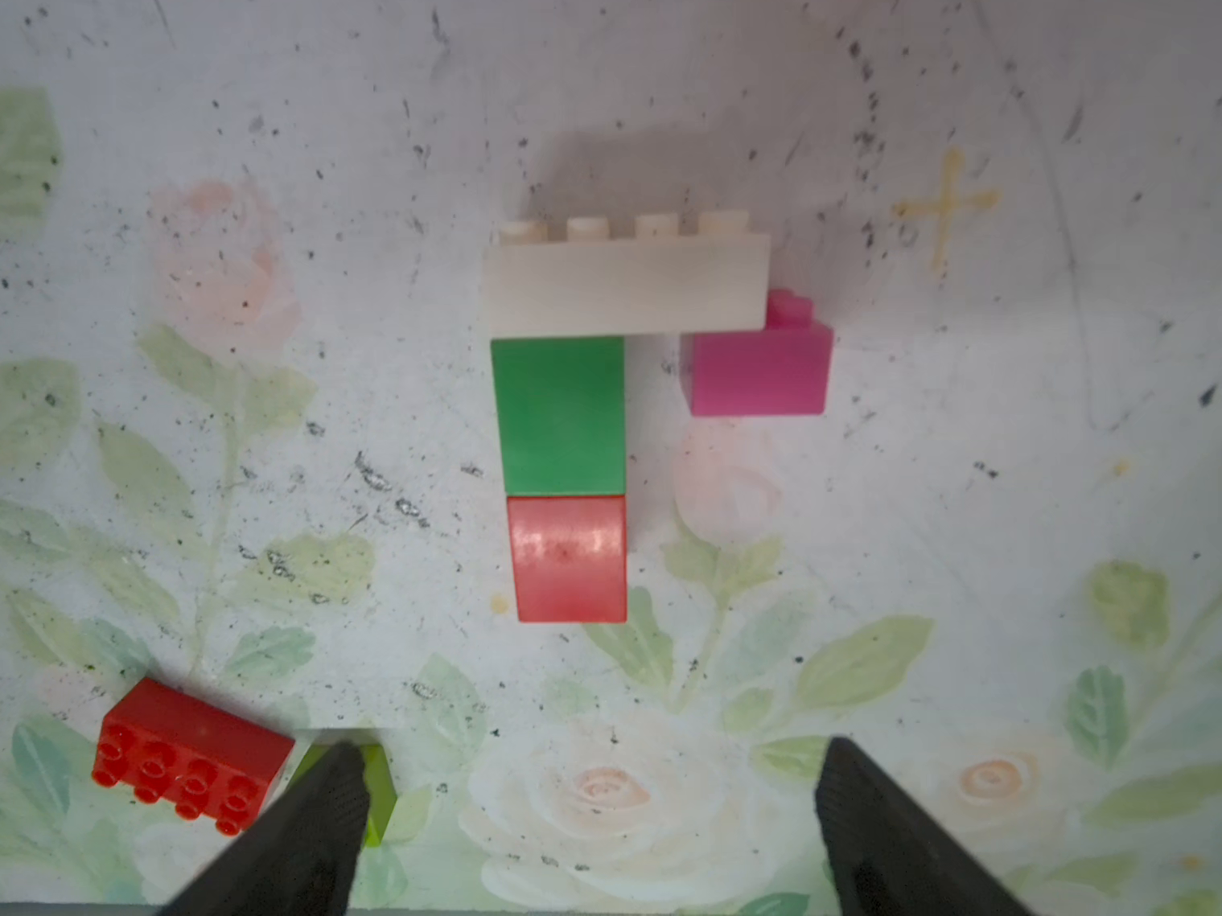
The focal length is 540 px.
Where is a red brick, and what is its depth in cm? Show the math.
Location: (569, 556)
Edge pixels: (512, 561), (626, 559)
Span in the image = √((626 - 512)² + (561 - 559)²) = 114 px
Physical span ≈ 3.1 cm
Distance from the camera = focal length · physical span / span in the image = 540 · 3.1 / 114 = 14.7 cm
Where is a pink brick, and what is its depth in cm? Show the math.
Location: (760, 367)
Edge pixels: (688, 354), (832, 352)
Span in the image = √((832 - 688)² + (354 - 352)²) = 144 px
Physical span ≈ 3.3 cm
Distance from the camera = focal length · physical span / span in the image = 540 · 3.3 / 144 = 12.4 cm
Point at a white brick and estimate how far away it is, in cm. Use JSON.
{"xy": [627, 285], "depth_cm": 12.2}
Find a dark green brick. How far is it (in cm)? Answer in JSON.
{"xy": [557, 415], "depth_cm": 13.4}
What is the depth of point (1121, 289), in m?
0.145
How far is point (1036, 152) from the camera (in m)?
0.135
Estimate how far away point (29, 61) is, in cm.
13.9
